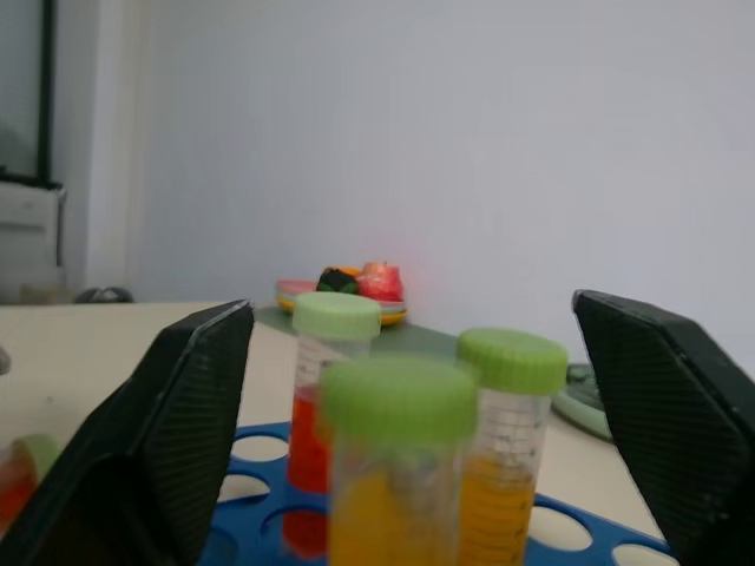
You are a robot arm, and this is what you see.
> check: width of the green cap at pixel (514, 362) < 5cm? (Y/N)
Y
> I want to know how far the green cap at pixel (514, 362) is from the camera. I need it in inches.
approx. 5.1in
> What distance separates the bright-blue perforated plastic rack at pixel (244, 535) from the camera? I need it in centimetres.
approx. 14.8cm
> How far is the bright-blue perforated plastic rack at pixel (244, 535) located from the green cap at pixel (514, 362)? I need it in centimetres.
approx. 10.1cm
